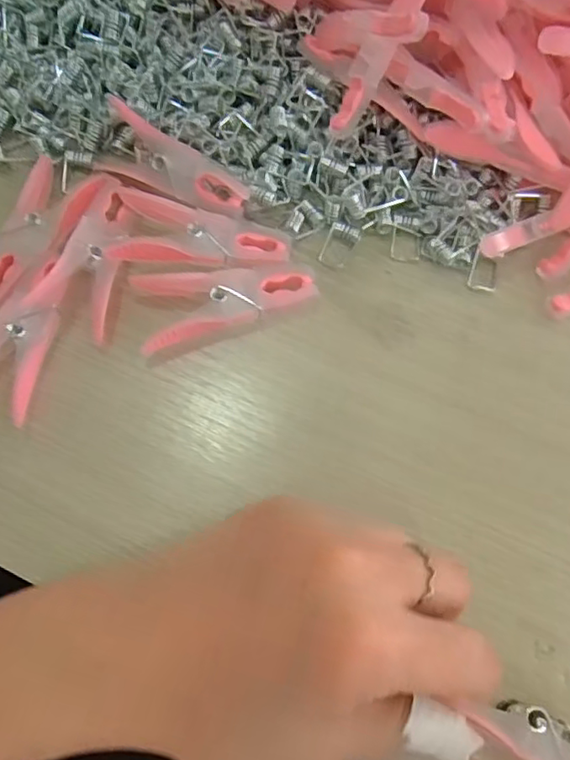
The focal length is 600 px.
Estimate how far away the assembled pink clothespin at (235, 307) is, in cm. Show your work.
Edge pixels: (130, 280), (317, 294)
Actual size ≈ 8.2 cm
Size in pixels = sqrt((317 - 130)^2 + (294 - 280)^2) = 188 px
Depth = focal length * actual size / size in pixels = 600 * 8.2 / 188 = 26.2 cm
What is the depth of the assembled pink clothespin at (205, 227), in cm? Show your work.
Edge pixels: (125, 207), (285, 235)
Actual size ≈ 7.3 cm
Size in pixels = sqrt((285 - 125)^2 + (235 - 207)^2) = 162 px
Depth = focal length * actual size / size in pixels = 600 * 7.3 / 162 = 27.0 cm
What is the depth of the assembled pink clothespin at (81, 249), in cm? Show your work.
Edge pixels: (104, 173), (45, 305)
Actual size ≈ 6.4 cm
Size in pixels = sqrt((104 - 45)^2 + (305 - 173)^2) = 145 px
Depth = focal length * actual size / size in pixels = 600 * 6.4 / 145 = 26.5 cm
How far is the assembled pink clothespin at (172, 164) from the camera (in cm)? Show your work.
Edge pixels: (108, 104), (248, 199)
Actual size ≈ 7.8 cm
Size in pixels = sqrt((248 - 108)^2 + (199 - 104)^2) = 169 px
Depth = focal length * actual size / size in pixels = 600 * 7.8 / 169 = 27.7 cm
